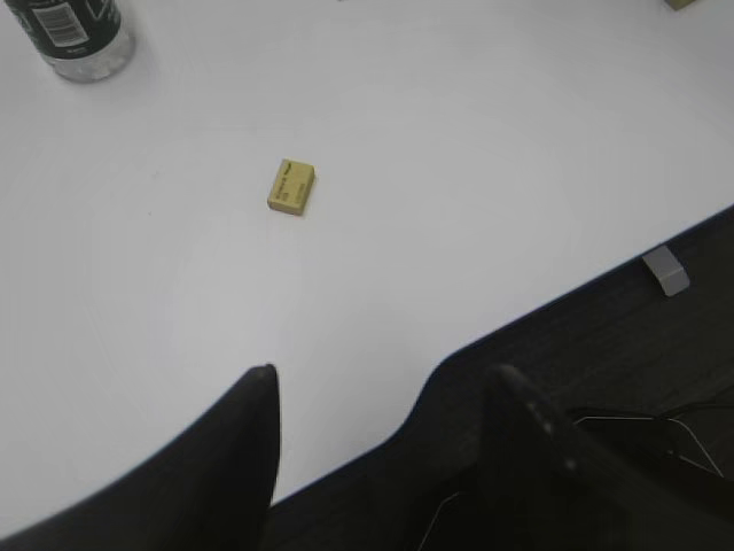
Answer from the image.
### Calculate the distance from the eraser at (290, 186) to the small grey block at (665, 269).
(A) 6.326 meters
(B) 1.733 meters
(C) 3.311 meters
(D) 0.907 meters
D

### Calculate the distance from the surface at (71, 75) to the surface at (721, 28).
(A) 1.006 meters
(B) 0.469 meters
B

### Calculate the distance from the surface at (630, 509) to the surface at (259, 118).
(A) 0.169 meters
(B) 0.354 meters
(C) 0.117 meters
(D) 0.245 meters
B

### Calculate the distance from the surface at (18, 299) to the surface at (702, 220).
(A) 0.192 meters
(B) 0.419 meters
B

### Where along the depth axis is the eraser at (290, 186), counting from the camera?
(A) 0.352 meters
(B) 0.124 meters
(C) 0.593 meters
(D) 0.209 meters
A

